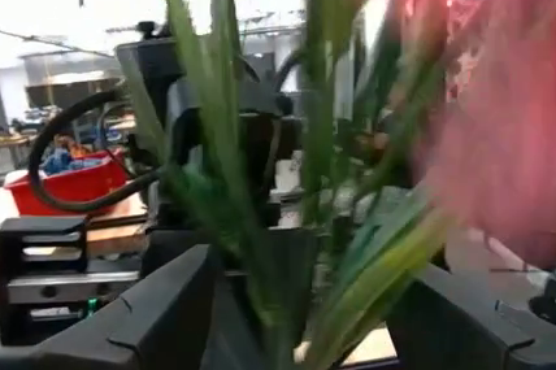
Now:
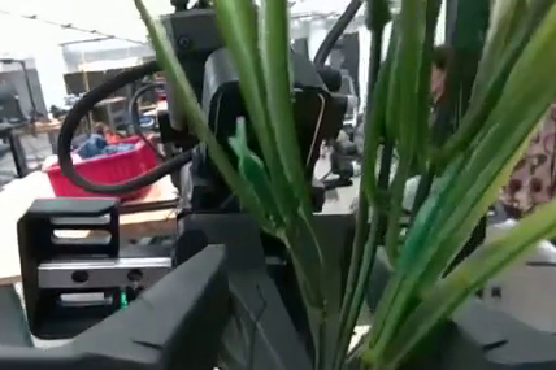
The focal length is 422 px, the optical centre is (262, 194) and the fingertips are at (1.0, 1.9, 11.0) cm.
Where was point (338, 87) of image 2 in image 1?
[291, 111]
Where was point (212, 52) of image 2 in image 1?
[175, 80]
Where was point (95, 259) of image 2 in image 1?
[64, 274]
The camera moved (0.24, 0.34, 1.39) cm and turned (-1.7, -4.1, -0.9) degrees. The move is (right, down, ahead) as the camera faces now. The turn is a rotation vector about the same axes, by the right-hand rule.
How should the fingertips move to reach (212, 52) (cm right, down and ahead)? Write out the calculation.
In image 1: (175, 80)
Lens distortion: small
Corrected for the turn = (175, 80) rotated by (1.7, 4.1, 0.9) degrees = (207, 67)
Parallax in y = 67 - 52 = 15 px
Pixels from centre = 67 - 194 = -127 px
Depth = (focal length * move down - pixels from centre * move ahead) / parallax = (422 * 0.34 - (-127) * 1.39) / 15 = (143.48 - (-176.53)) / 15 = 320.01 / 15 = 21.3 cm
Right of the camera = (x - centre x) * depth / focal length = (212 - 262) * 21.3 / 422 = -2.5 cm
Down from the camera = (y - centre y) * depth / focal length = (52 - 194) * 21.3 / 422 = -7.2 cm
Offset = (right, down, depth) - fingertips = (-2.5, -7.2, 21.3) - (1.0, 1.9, 11.0) = (-3.5, -9.1, 10.3) cm
Between the fingers? no
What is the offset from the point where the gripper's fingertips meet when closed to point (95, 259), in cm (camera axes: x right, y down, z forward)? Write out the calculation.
In image 1: (64, 274)
Lens distortion: small
Corrected for the turn = (64, 274) rotated by (1.7, 4.1, 0.9) degrees = (100, 256)
Parallax in x = 100 - 95 = 5 px, too small to triangulate
Depth: about 17.8 cm
Right of the camera = (x - centre x) * depth / focal length = (95 - 262) * 17.8 / 422 = -7.0 cm
Down from the camera = (y - centre y) * depth / focal length = (259 - 194) * 17.8 / 422 = 2.7 cm
Offset = (right, down, depth) - fingertips = (-7.0, 2.7, 17.8) - (1.0, 1.9, 11.0) = (-8.0, 0.8, 6.8) cm
Between the fingers? no
